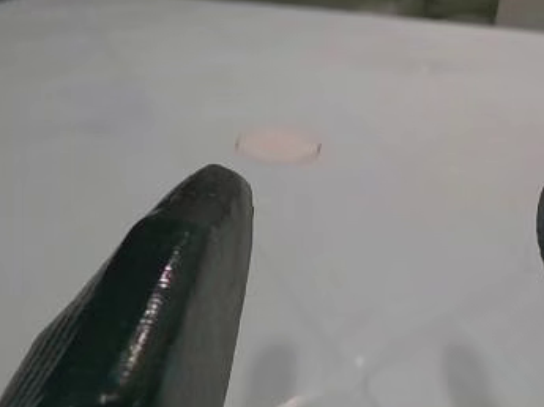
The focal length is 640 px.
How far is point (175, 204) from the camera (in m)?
0.082
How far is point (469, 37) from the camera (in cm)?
79.5
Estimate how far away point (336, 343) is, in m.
0.220
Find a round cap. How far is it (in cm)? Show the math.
Pixel: (279, 145)
Endpoints: (237, 141), (320, 147)
Apparent span = √((320 - 237)² + (147 - 141)²) = 83 px
Real span ≈ 4.8 cm
Depth = focal length × real span / apparent span = 640 × 4.8 / 83 = 37.0 cm
